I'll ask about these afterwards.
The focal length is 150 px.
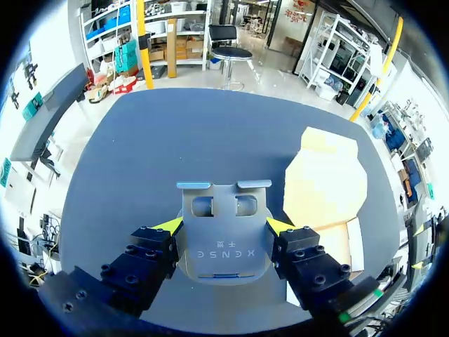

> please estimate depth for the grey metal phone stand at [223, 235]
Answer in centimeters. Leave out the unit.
9.2
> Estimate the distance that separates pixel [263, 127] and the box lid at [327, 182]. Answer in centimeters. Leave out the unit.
22.1
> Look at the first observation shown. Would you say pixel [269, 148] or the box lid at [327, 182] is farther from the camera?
pixel [269, 148]
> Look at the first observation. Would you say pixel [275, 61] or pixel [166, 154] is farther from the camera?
pixel [275, 61]
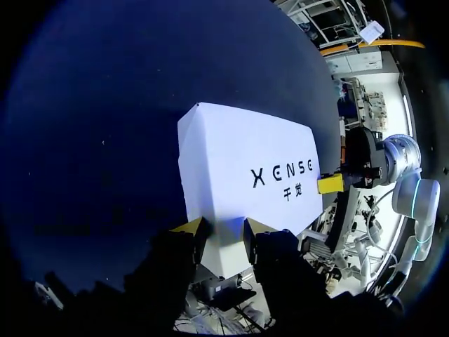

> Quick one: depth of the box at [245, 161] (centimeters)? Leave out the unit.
11.2
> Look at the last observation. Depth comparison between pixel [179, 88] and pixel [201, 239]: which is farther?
pixel [179, 88]
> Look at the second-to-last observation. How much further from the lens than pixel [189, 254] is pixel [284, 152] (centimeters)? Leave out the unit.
25.3
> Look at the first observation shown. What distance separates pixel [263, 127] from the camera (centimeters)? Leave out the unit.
37.8
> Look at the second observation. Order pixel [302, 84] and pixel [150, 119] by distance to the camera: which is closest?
pixel [150, 119]
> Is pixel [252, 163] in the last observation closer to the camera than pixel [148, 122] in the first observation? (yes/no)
Yes
